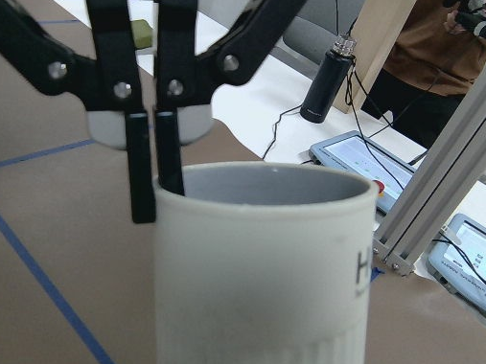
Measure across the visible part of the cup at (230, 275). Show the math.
Actual size ≈ 7.6 cm
Edges: (155, 275), (370, 275)
Size in pixels = 370 − 155 = 215 px
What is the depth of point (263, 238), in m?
0.136
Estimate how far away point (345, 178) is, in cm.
18.8
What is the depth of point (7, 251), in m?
0.450
